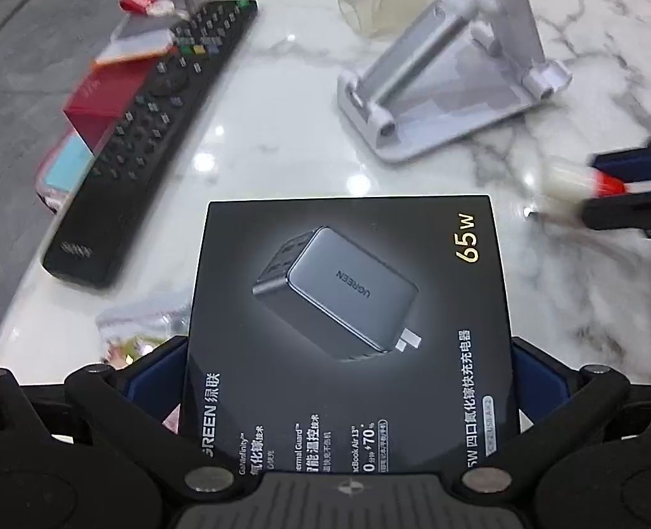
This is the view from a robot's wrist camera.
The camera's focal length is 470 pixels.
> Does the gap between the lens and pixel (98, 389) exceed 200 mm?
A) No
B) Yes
A
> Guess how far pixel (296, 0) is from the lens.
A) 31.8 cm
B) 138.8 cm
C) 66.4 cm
A
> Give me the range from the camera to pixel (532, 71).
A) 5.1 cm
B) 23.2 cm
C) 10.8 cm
B
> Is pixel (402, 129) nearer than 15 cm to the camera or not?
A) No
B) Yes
A
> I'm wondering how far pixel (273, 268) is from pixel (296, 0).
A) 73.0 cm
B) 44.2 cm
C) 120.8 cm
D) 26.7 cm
D
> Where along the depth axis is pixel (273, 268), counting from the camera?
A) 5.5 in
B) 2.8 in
A
